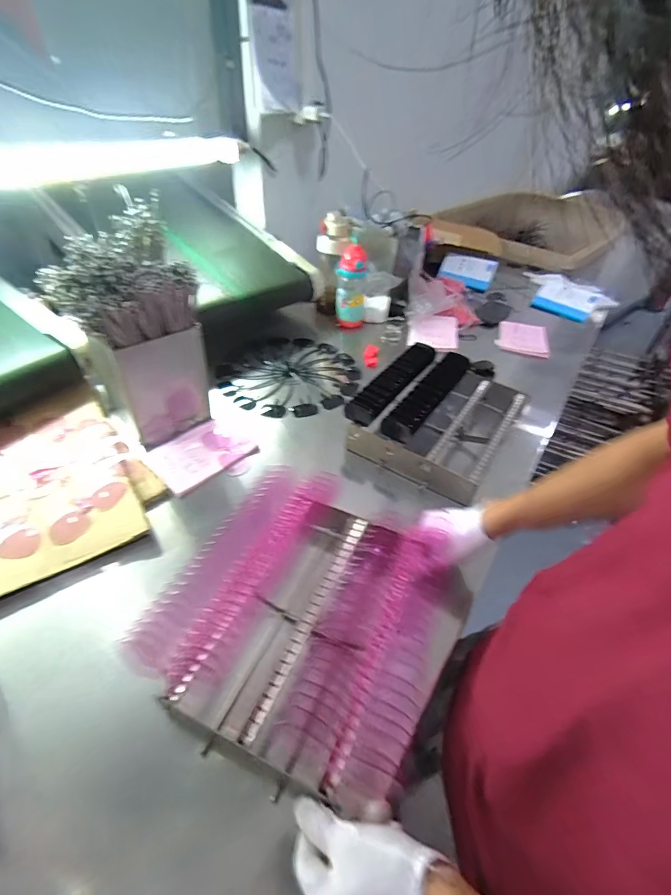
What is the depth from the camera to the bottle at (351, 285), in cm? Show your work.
Opposite edges: (353, 242), (348, 329)
Physical span parallel to the image plane ≈ 23.9 cm
Span in pixels = sqrt((353 - 348)^2 + (329 - 242)^2) = 87 px
Focal length ≈ 410 px
Depth = focal length * physical span / span in pixels = 410 * 23.9 / 87 = 112.6 cm
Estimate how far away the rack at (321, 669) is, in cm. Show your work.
Opposite edges: (136, 621), (395, 780)
Physical span parallel to the image plane ≈ 37.9 cm
Span in pixels = sqrt((395 - 136)^2 + (780 - 621)^2) = 304 px
Depth = focal length * physical span / span in pixels = 410 * 37.9 / 304 = 51.1 cm
